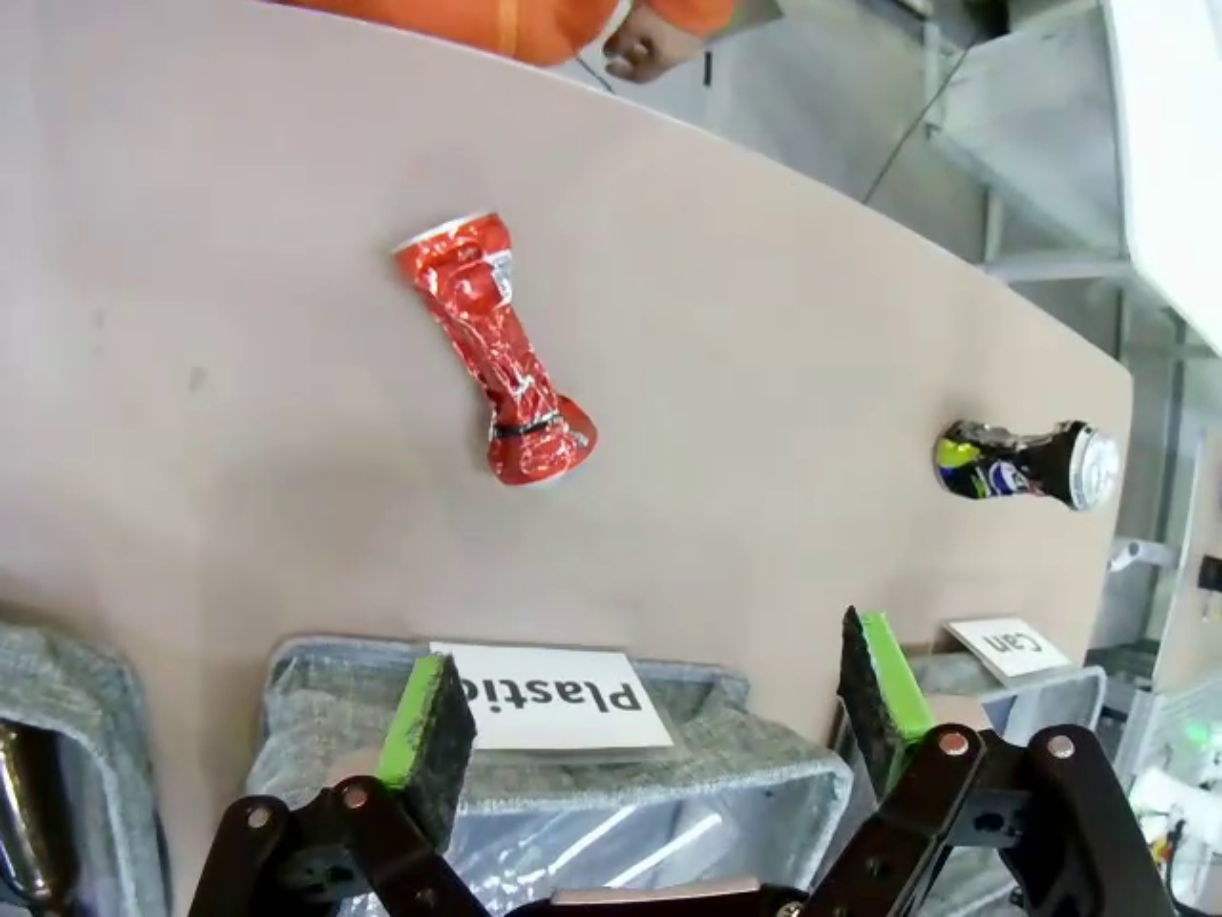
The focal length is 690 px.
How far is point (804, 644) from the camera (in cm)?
43.5
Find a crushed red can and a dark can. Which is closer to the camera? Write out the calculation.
Crushed red can: pixel (455, 262), depth: about 27.3 cm
Dark can: pixel (1072, 463), depth: about 36.1 cm
Compare the depths: 27.3 < 36.1
Answer: crushed red can
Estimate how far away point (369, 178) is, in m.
0.29
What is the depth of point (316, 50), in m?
0.27
